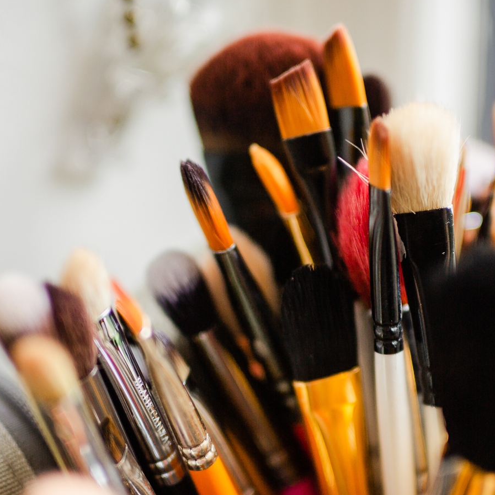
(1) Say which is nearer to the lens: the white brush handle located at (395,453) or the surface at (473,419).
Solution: The surface at (473,419)
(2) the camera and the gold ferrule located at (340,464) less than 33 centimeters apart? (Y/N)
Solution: Y
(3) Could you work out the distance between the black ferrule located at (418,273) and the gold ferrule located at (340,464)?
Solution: 4.8 centimeters
